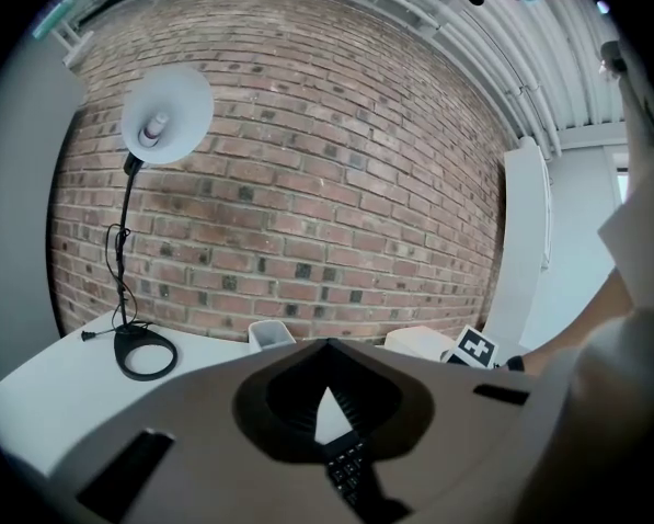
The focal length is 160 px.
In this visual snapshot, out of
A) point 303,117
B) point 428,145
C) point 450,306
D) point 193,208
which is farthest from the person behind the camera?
point 450,306

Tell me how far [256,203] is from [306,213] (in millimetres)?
128

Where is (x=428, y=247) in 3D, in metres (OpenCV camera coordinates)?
(0.385, -0.055, 0.568)

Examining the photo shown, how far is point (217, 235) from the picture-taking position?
36.3 cm

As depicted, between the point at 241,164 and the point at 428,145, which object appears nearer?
the point at 241,164

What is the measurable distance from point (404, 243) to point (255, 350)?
1.757 ft

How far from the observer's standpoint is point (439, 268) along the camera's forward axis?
0.61 meters

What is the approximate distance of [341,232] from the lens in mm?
457

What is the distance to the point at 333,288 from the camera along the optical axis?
47.6 centimetres

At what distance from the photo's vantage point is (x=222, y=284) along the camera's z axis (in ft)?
1.26

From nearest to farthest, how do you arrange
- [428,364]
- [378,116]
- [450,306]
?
[428,364], [378,116], [450,306]

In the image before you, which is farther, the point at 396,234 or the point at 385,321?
the point at 385,321

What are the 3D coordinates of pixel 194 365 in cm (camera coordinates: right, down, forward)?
(-29.0, 22.9, 26.9)

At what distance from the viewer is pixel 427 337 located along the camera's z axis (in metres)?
0.51

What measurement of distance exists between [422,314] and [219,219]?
774mm

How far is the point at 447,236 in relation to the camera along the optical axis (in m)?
0.60

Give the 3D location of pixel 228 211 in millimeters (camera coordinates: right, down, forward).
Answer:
(-243, -126, 362)

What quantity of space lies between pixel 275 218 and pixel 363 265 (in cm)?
28.5

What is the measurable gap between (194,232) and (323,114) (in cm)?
48.3

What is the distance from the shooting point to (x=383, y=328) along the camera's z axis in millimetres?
559

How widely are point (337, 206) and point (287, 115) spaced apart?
11.72 inches

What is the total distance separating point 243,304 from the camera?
1.336 ft

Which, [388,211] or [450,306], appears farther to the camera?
[450,306]
